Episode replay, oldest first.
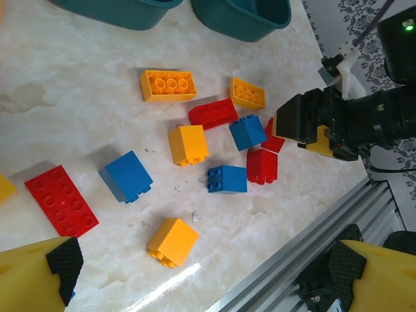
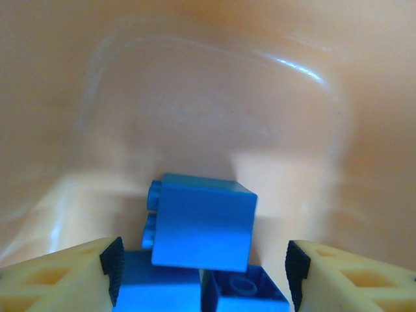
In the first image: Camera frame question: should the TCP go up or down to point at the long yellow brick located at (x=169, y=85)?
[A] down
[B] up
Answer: B
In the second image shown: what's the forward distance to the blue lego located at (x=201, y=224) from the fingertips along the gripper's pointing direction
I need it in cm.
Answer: 0.9 centimeters.
